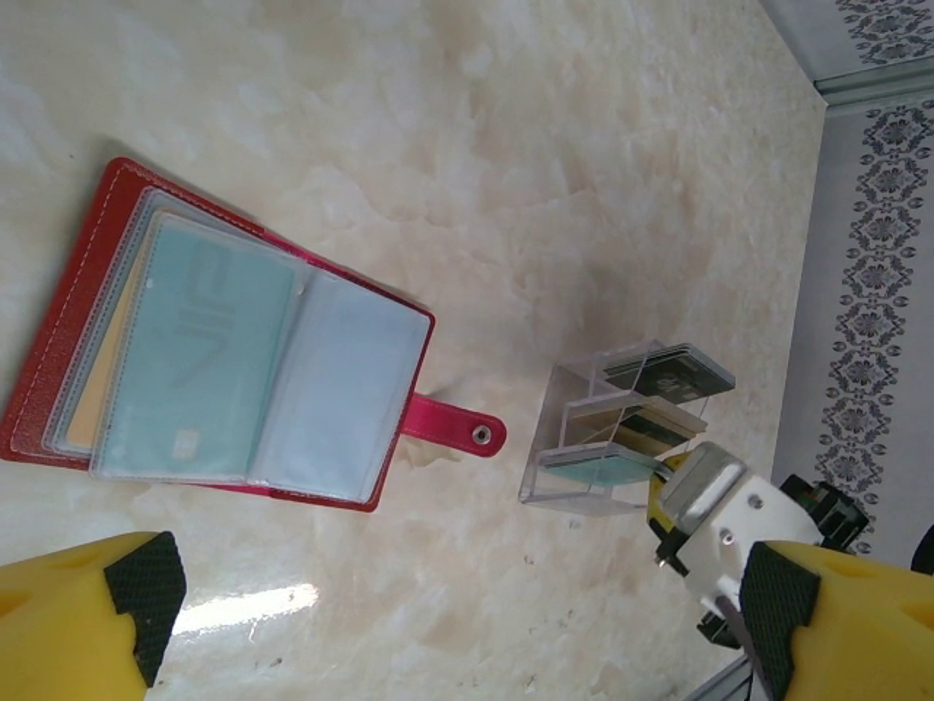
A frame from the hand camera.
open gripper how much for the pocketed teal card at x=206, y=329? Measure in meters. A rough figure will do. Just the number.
0.06
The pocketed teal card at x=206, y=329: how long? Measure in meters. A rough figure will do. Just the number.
0.09
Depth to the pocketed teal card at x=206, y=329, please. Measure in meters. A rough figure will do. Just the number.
0.21
